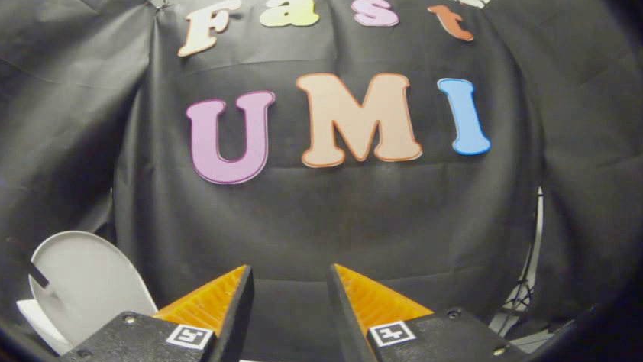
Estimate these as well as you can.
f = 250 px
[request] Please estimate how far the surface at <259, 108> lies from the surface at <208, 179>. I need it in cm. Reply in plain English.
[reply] About 32.3 centimetres apart.
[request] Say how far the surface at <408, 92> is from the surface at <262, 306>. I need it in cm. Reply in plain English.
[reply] It comes to 94.4 centimetres.
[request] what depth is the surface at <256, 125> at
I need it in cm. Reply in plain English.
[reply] Looks like 76.0 centimetres.
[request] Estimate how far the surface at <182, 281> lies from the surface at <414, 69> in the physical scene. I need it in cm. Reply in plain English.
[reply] They're about 120.6 centimetres apart.
